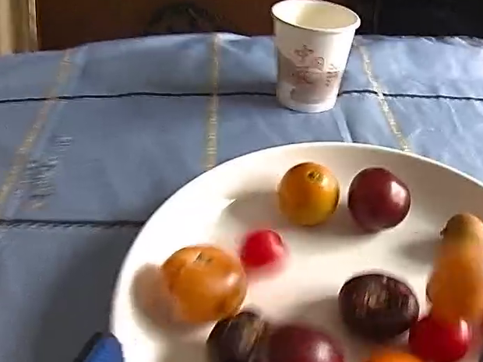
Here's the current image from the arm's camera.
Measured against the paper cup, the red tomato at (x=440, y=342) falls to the right in the image.
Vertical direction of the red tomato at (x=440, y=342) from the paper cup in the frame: down
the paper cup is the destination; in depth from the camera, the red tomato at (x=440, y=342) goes farther
